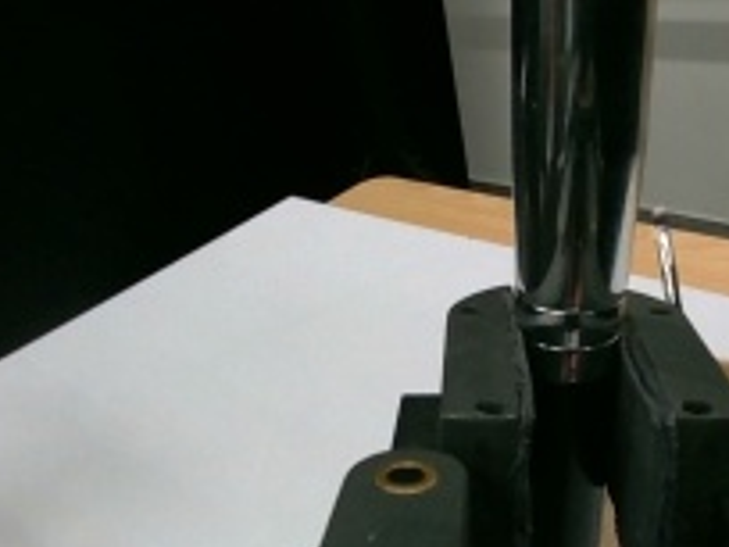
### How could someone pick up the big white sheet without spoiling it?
Lift it by the edges with clean hands

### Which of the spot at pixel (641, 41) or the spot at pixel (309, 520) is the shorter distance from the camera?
the spot at pixel (641, 41)

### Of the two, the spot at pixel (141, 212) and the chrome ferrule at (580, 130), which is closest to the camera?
the chrome ferrule at (580, 130)

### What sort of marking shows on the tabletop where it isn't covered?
Faint wood grain

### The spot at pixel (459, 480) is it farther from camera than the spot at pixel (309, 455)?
no

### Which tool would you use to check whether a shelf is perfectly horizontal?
A spirit level

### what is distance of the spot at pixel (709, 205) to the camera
151.7 centimeters

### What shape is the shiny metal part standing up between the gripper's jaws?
It is a rounded tube that narrows slightly towards the bottom.

